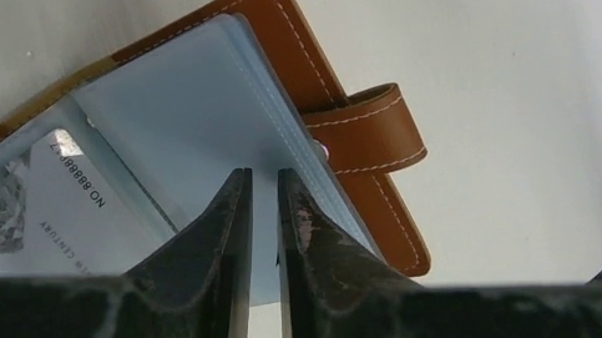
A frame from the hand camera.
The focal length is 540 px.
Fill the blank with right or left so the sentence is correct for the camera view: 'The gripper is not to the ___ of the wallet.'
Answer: Left
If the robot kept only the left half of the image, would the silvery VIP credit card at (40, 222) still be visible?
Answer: Yes
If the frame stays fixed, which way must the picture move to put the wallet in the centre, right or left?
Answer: Right
